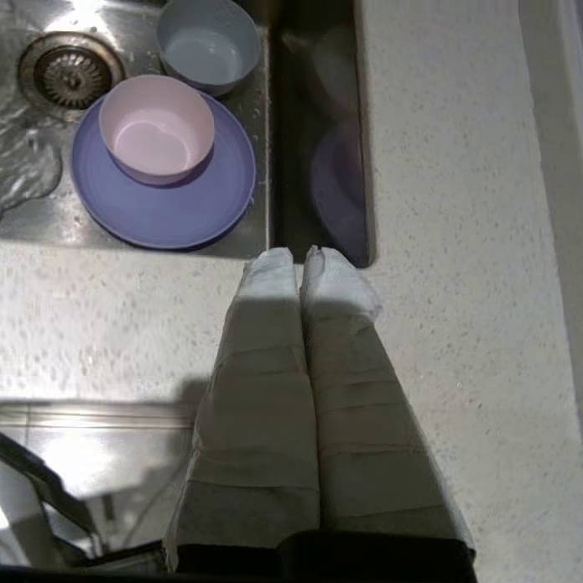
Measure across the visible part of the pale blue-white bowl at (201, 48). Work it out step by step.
True size: about 12.0 cm
Edge pixels: (158, 48), (260, 48)
Size in pixels = 260 - 158 = 102 px
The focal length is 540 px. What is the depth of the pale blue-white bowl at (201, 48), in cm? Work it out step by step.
Distance from the camera = focal length * true size / size in pixels = 540 * 12.0 / 102 = 63.5 cm
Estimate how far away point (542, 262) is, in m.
0.421
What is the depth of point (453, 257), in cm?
40.4
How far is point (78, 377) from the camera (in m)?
0.322
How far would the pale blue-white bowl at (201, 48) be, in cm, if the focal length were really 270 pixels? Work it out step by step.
Distance from the camera = focal length * true size / size in pixels = 270 * 12.0 / 102 = 31.8 cm
